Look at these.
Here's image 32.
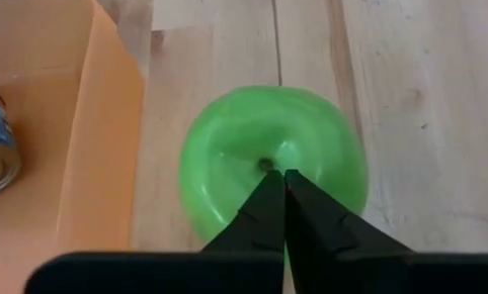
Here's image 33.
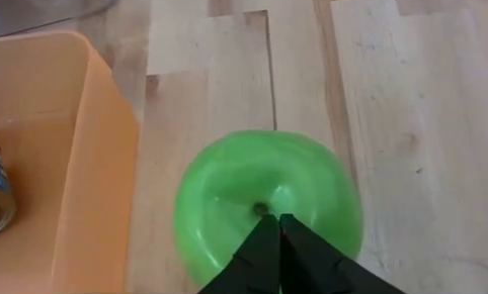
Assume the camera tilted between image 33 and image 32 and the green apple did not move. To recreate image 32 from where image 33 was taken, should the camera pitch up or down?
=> down
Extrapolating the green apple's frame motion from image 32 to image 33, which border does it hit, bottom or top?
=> bottom
